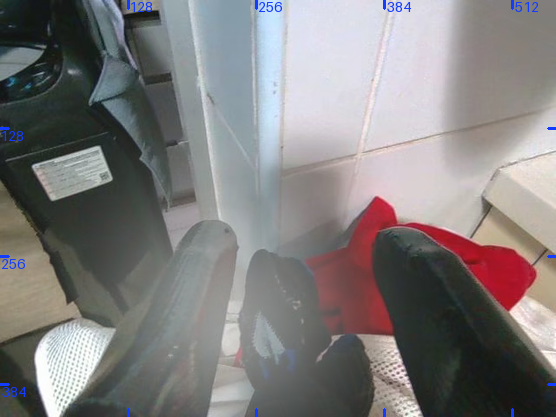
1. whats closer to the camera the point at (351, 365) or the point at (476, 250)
The point at (351, 365).
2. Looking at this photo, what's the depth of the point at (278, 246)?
0.27 meters.
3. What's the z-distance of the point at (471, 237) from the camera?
0.40 meters.
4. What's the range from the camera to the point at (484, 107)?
0.25 meters.
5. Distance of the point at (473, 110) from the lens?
0.25 meters.
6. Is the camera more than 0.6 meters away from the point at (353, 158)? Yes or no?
No.
